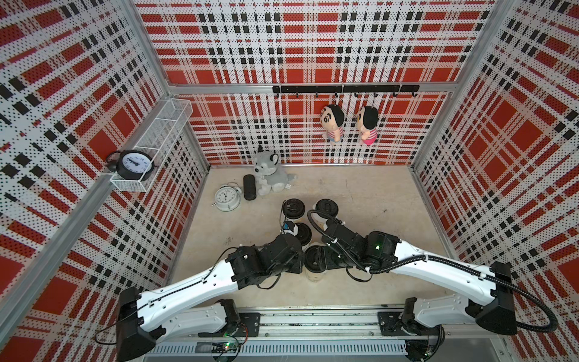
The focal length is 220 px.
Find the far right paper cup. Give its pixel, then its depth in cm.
(313, 277), 85.6 cm
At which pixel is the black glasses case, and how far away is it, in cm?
(249, 181), 115.1 cm
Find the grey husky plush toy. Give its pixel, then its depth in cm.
(270, 177), 104.6 cm
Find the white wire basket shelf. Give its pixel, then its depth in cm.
(144, 160), 67.4 cm
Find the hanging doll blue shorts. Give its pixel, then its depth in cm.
(331, 115), 93.0 cm
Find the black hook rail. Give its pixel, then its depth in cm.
(394, 89), 91.1 cm
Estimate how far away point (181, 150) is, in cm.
104.8
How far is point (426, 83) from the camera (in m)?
0.92
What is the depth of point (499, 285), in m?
0.40
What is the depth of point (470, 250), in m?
0.88
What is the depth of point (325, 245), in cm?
53.7
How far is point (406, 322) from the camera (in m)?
0.66
